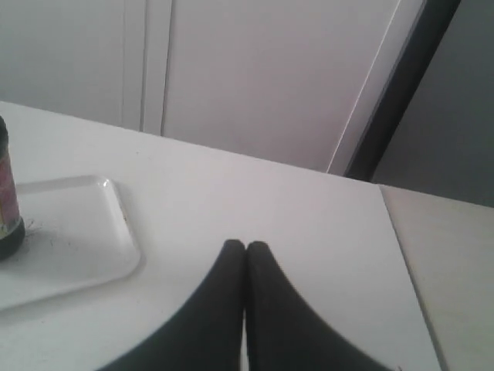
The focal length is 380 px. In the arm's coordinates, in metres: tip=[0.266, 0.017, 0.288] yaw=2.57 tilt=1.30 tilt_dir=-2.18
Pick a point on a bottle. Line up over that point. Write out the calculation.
Bottle: at (12, 231)
Spot straight below the gripper: below the image
Gap right in the image: about -0.225 m
Gap up in the image: about 0.232 m
Image right, in the arm's axes = (cos(yaw), sin(yaw)) = (cos(2.57), sin(2.57)) = (-0.841, 0.541)
Image up, in the arm's axes = (-sin(yaw), cos(yaw)) = (-0.541, -0.841)
Move = gap right * image right + gap up * image up = -0.225 * (-0.841, 0.541) + 0.232 * (-0.541, -0.841) = (0.064, -0.317) m
New position = tip + move = (0.266, 0.017) + (0.064, -0.317) = (0.330, -0.300) m
Length of the move = sqrt(0.064^2 + (-0.317)^2) = 0.323 m
Already lined up (within 0.02 m)? 0.323 >= 0.02, so no
